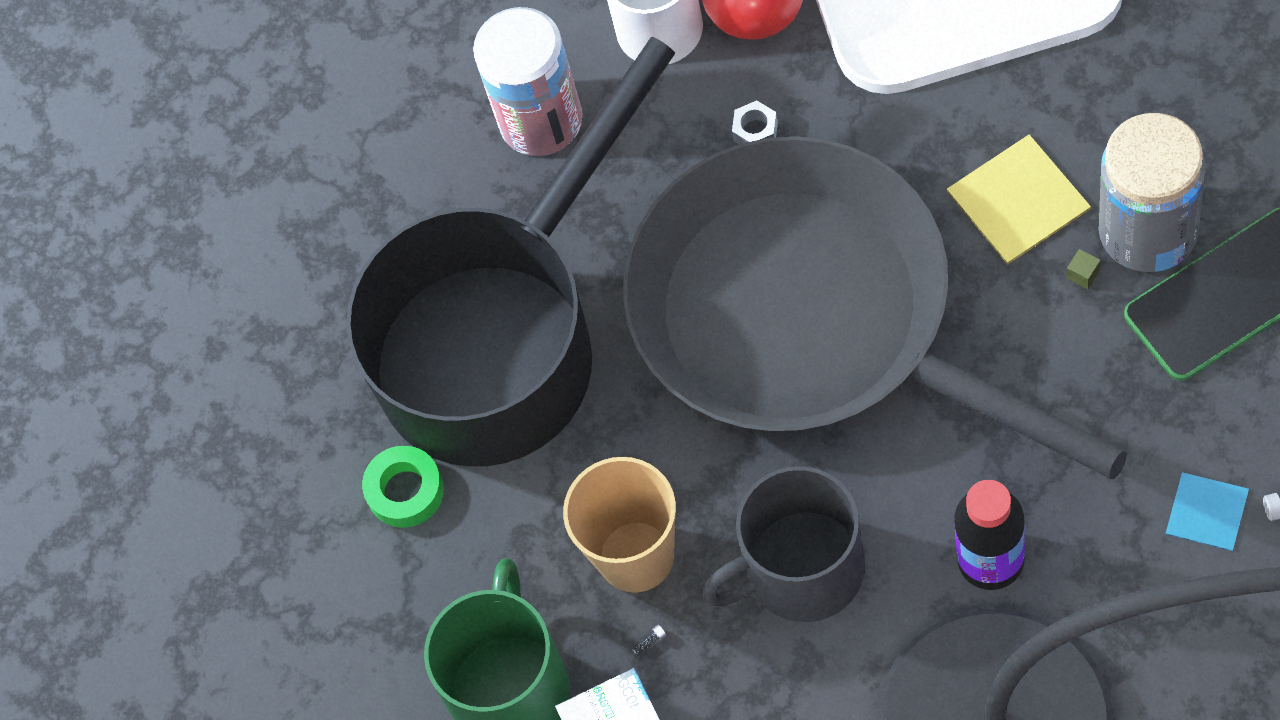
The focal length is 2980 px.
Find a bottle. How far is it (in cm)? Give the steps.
Position in the image: (990, 536)
Edge pixels: (956, 537), (1024, 532)
Apparent size = sqrt((1024 - 956)^2 + (537 - 532)^2) = 68 px
True size: about 4.7 cm
Distance from the camera = focal length * true size / apparent size = 2980 * 4.7 / 68 = 206.0 cm
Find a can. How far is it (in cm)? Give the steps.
Position in the image: (528, 81)
Edge pixels: (488, 95), (569, 68)
Apparent size = sqrt((569 - 488)^2 + (95 - 68)^2) = 85 px
True size: about 6.4 cm
Distance from the camera = focal length * true size / apparent size = 2980 * 6.4 / 85 = 224.4 cm
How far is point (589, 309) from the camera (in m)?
2.252
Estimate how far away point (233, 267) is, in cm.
230.4
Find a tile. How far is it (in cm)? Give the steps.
Position in the image: (1018, 199)
Edge pixels: (977, 226), (1060, 171)
Apparent size = sqrt((1060 - 977)^2 + (226 - 171)^2) = 100 px
True size: about 7.7 cm
Distance from the camera = focal length * true size / apparent size = 2980 * 7.7 / 100 = 229.5 cm
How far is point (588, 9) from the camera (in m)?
2.359
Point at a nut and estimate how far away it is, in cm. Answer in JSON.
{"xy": [752, 115], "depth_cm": 229.3}
